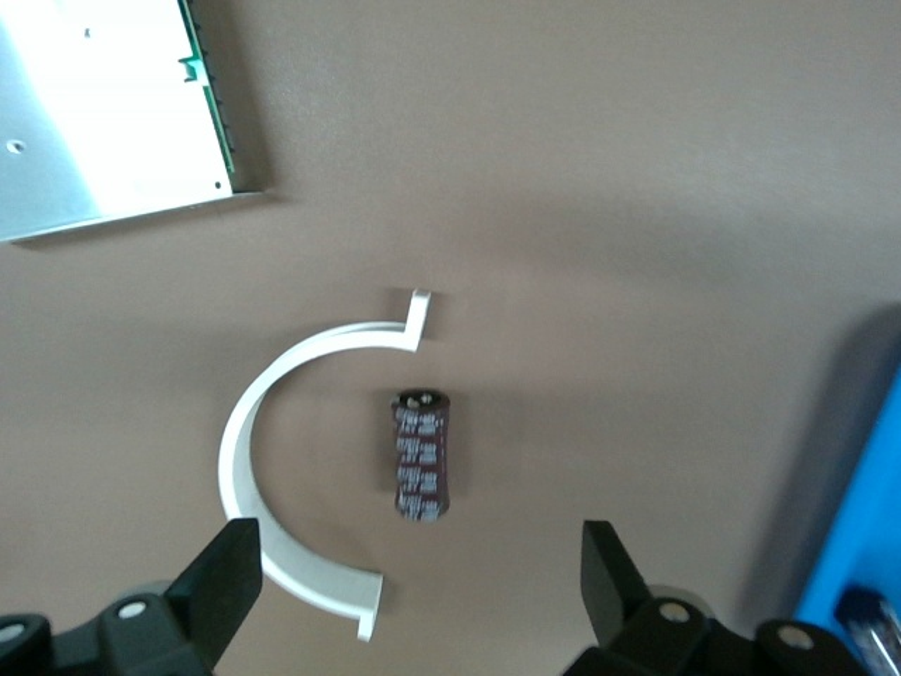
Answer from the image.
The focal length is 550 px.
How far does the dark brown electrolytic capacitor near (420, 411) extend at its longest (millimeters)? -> Looks like 67 millimeters.
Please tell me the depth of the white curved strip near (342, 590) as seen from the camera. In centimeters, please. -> 30.4 centimeters or so.
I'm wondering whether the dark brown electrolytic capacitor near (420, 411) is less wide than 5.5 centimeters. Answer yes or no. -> yes
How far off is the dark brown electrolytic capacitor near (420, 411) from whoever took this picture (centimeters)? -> About 26.1 centimeters from the camera.
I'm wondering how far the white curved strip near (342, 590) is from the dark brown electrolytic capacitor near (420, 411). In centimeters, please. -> About 12.3 centimeters, straight-line.
